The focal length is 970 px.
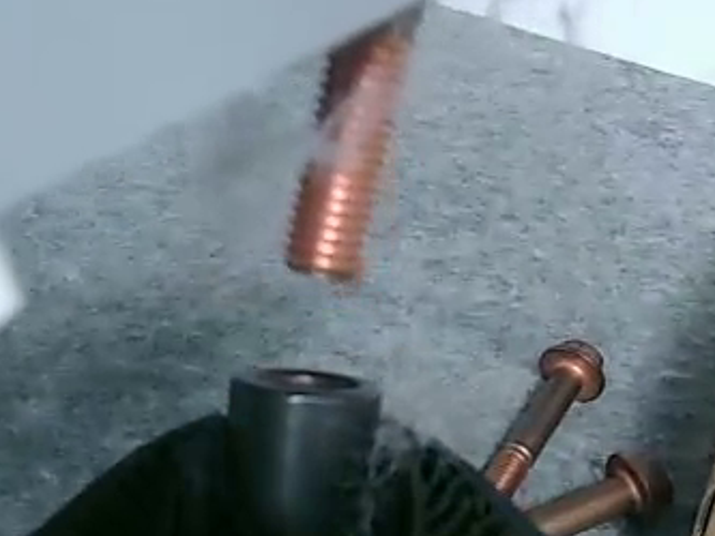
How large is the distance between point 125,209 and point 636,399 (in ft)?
0.68

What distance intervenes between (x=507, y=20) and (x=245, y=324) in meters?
0.30

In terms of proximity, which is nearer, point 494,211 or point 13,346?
point 13,346

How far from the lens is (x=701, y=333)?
327mm

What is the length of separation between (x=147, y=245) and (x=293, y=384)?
0.26 meters

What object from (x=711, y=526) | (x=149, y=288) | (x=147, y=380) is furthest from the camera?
(x=149, y=288)

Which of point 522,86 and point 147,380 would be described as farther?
point 522,86

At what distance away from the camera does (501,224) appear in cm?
38.0

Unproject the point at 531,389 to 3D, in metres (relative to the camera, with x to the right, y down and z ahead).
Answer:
(0.054, 0.038, 0.301)

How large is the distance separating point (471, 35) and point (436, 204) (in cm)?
17.7

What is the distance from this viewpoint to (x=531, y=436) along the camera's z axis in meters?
0.28

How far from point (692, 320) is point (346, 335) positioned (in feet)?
0.39

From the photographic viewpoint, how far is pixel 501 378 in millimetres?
306

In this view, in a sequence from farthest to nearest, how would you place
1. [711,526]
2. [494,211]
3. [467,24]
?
[467,24] > [494,211] > [711,526]

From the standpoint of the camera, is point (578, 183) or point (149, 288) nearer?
point (149, 288)

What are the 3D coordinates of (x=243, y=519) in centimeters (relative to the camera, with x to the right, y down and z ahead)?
(-1.3, 2.9, 11.1)

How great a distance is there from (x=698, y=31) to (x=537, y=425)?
28.1 cm

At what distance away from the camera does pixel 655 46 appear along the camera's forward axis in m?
0.49

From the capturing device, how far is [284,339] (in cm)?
31.8

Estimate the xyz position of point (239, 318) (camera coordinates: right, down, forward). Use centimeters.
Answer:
(-4.0, 1.7, 32.7)

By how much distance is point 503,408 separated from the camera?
0.967 ft

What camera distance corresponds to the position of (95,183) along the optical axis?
399mm

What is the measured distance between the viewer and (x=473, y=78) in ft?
1.60
